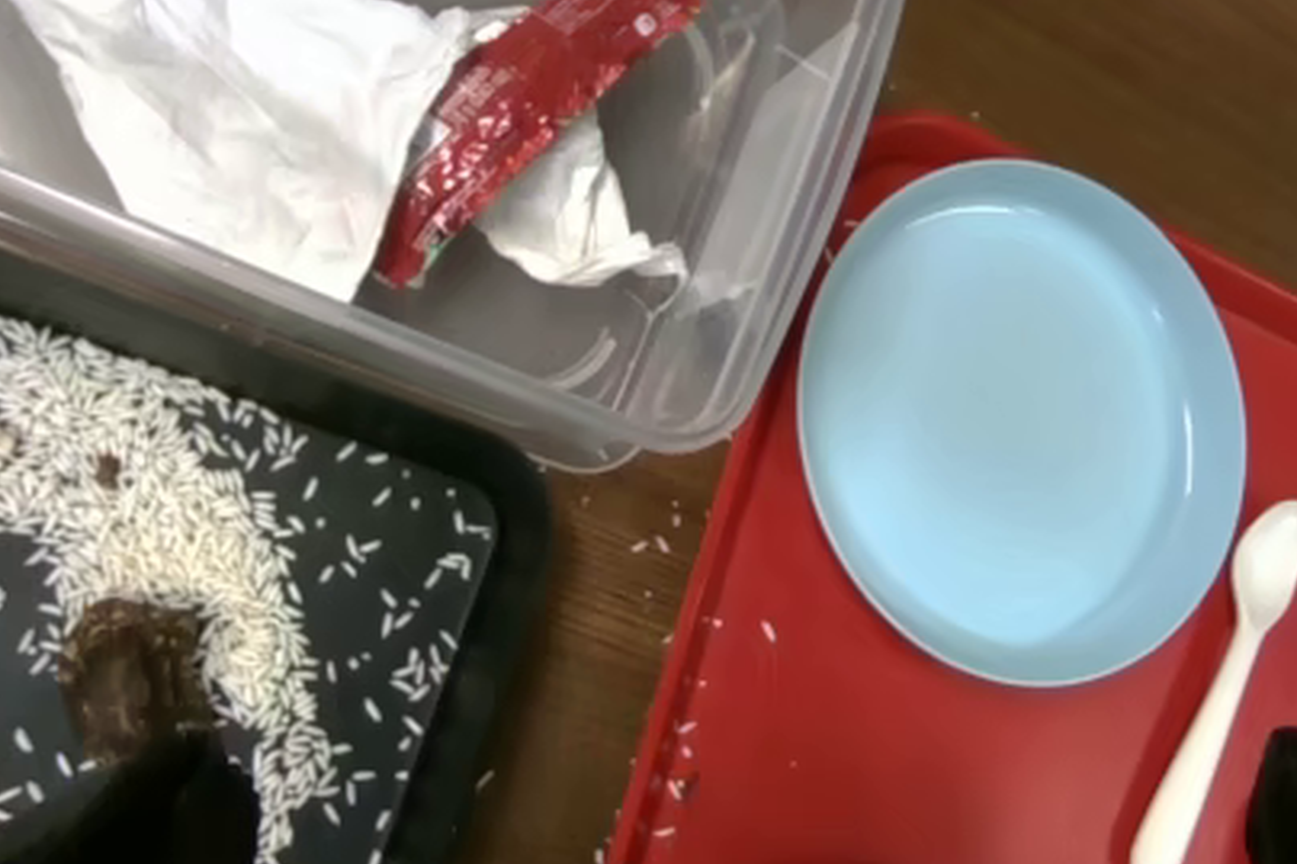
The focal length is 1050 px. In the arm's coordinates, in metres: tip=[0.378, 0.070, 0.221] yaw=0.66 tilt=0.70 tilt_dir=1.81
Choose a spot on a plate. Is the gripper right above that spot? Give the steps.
Plate: pixel (1019, 367)
Going straight down, the gripper lands at: (488, 652)
Gap right in the picture ≈ 0.184 m
Gap up in the picture ≈ 0.102 m
Picture right, in the arm's axes = (cos(yaw), sin(yaw)) = (cos(0.66), sin(0.66)) = (0.790, 0.613)
Picture up, in the arm's axes = (-sin(yaw), cos(yaw)) = (-0.613, 0.790)
Move = gap right × picture right + gap up × picture up = 0.184 × (0.790, 0.613) + 0.102 × (-0.613, 0.790) = (0.083, 0.193) m
Target = tip + move = (0.378, 0.070) + (0.083, 0.193) = (0.461, 0.263) m
Distance to move = √(0.083² + 0.193²) = 0.210 m
Lined up (within 0.02 m)? 0.210 ≥ 0.02, so no
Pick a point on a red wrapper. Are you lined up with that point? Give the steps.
Red wrapper: pixel (547, 69)
Going straight down, the gripper lands at: (488, 652)
Gap right in the picture ≈ 0.003 m
Gap up in the picture ≈ 0.167 m
Picture right, in the arm's axes = (cos(yaw), sin(yaw)) = (cos(0.66), sin(0.66)) = (0.790, 0.613)
Picture up, in the arm's axes = (-sin(yaw), cos(yaw)) = (-0.613, 0.790)
Move = gap right × picture right + gap up × picture up = 0.003 × (0.790, 0.613) + 0.167 × (-0.613, 0.790) = (-0.100, 0.134) m
Target = tip + move = (0.378, 0.070) + (-0.100, 0.134) = (0.278, 0.204) m
Distance to move = √((-0.100)² + 0.134²) = 0.167 m
Lined up (within 0.02 m)? 0.167 ≥ 0.02, so no
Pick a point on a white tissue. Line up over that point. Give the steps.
White tissue: pixel (255, 78)
Going straight down, the gripper lands at: (488, 652)
Gap right in the picture ≈ -0.076 m
Gap up in the picture ≈ 0.160 m
Picture right, in the arm's axes = (cos(yaw), sin(yaw)) = (cos(0.66), sin(0.66)) = (0.790, 0.613)
Picture up, in the arm's axes = (-sin(yaw), cos(yaw)) = (-0.613, 0.790)
Move = gap right × picture right + gap up × picture up = -0.076 × (0.790, 0.613) + 0.160 × (-0.613, 0.790) = (-0.158, 0.080) m
Target = tip + move = (0.378, 0.070) + (-0.158, 0.080) = (0.220, 0.150) m
Distance to move = √((-0.158)² + 0.080²) = 0.177 m
Already lined up (within 0.02 m)? 0.177 ≥ 0.02, so no
